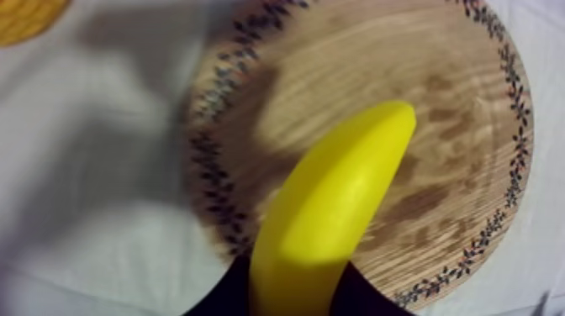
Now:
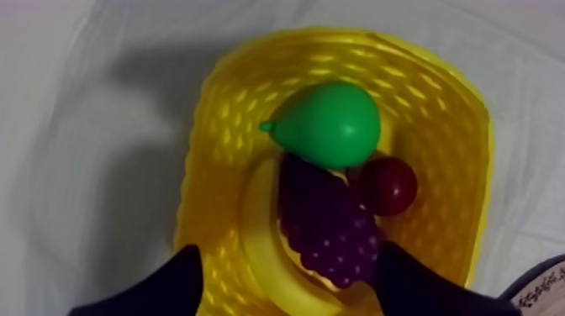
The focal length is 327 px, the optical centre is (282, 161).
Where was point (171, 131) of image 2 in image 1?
out of view
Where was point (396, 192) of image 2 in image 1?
out of view
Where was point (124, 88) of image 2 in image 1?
out of view
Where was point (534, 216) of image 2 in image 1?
out of view
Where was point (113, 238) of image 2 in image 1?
out of view
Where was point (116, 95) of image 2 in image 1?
out of view
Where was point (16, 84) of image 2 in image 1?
out of view
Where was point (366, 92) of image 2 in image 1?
out of view
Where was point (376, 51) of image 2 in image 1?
out of view
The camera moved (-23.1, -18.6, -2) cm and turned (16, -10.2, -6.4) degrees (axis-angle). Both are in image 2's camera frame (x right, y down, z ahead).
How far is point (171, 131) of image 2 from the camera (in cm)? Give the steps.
In image 1: out of view, so can't triangulate
Depth by eye ≈ 30.7 cm
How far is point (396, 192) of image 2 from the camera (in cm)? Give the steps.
In image 1: out of view, so can't triangulate
Depth by eye ≈ 24.3 cm
